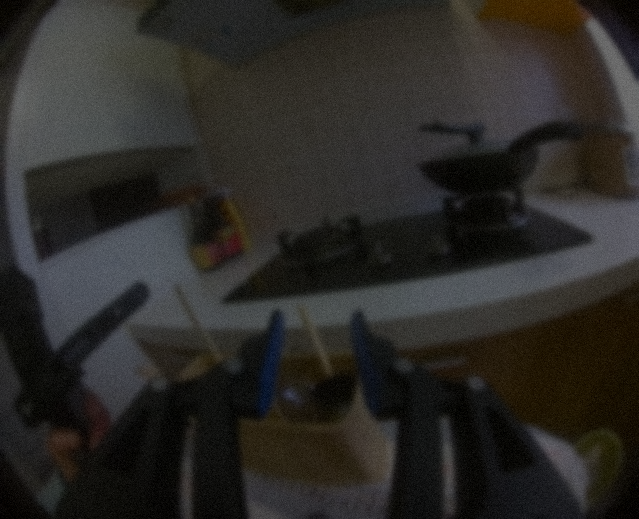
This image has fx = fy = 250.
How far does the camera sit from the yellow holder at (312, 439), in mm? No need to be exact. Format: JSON {"result_mm": 135}
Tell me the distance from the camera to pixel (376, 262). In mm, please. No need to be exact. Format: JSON {"result_mm": 400}
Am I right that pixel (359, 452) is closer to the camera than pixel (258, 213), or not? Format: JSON {"result": true}
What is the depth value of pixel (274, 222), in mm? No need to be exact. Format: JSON {"result_mm": 945}
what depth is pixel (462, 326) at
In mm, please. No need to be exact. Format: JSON {"result_mm": 247}
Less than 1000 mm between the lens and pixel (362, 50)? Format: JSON {"result": true}
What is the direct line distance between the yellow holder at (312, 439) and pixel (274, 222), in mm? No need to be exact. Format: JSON {"result_mm": 869}
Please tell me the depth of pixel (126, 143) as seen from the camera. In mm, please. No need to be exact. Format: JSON {"result_mm": 554}
